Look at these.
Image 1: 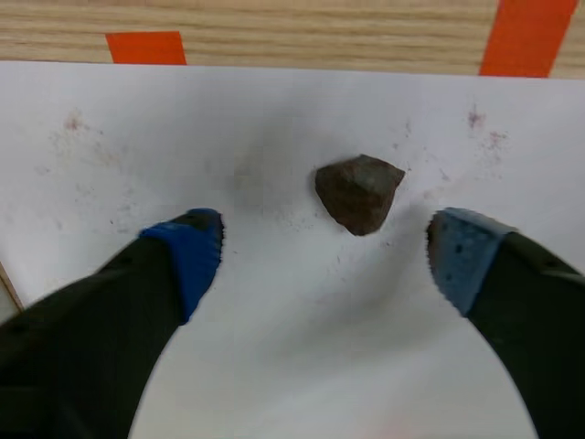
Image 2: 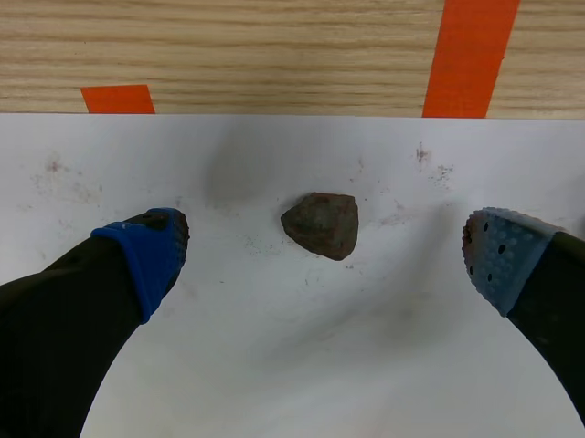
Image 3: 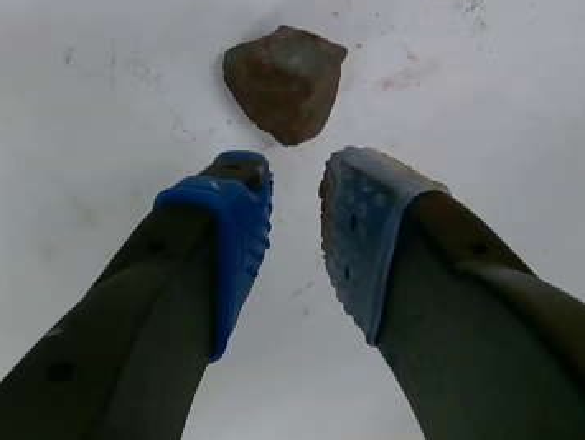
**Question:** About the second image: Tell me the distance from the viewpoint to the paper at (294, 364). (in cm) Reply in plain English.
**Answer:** I'd say 17.0 cm.

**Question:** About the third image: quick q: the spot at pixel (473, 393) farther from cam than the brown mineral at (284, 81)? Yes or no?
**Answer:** No

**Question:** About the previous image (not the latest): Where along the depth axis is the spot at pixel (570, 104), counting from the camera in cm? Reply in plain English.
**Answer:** Its depth is about 10.9 cm.

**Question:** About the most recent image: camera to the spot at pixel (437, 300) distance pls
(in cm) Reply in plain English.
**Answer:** 11.5 cm, roughly.

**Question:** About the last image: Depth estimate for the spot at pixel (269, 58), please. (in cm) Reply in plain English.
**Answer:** Roughly 12.8 cm from the viewpoint.

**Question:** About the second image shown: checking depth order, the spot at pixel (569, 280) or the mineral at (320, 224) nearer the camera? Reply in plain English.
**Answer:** It's the spot at pixel (569, 280).

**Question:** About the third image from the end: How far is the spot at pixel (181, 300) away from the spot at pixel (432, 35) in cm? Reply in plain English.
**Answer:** Around 10.0 cm.

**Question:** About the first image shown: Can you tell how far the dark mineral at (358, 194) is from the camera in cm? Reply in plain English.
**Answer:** The depth is 10.1 cm.

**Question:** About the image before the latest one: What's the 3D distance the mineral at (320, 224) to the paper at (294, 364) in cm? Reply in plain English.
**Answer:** ~8.9 cm

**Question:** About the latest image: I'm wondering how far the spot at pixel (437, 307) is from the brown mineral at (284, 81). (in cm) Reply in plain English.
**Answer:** Looks like 5.2 cm.

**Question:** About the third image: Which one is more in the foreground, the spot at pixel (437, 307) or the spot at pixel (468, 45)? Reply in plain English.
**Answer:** Going with the spot at pixel (437, 307).

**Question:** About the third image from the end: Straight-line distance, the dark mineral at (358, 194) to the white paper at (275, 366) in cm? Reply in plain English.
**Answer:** It's about 10.4 cm.

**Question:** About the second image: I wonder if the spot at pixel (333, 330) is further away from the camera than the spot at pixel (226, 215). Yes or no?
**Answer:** Yes

